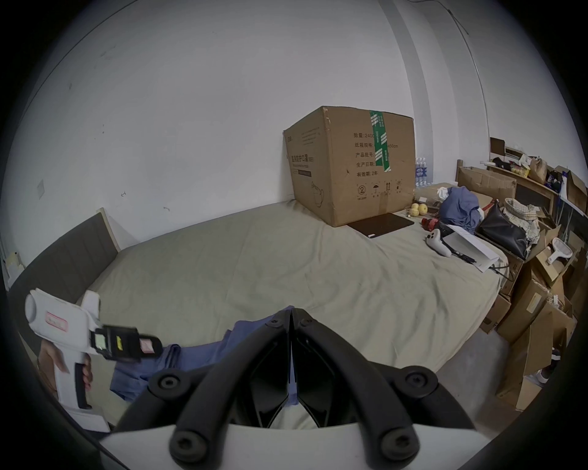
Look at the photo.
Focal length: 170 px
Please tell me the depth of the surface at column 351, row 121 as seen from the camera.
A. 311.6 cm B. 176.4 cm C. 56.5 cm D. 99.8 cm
C
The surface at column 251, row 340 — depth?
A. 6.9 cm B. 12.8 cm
A
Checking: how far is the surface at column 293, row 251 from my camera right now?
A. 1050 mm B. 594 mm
B
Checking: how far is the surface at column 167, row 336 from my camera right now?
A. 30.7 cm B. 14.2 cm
A
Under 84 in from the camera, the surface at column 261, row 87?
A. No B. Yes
B
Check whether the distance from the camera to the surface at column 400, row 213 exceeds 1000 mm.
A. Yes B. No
B
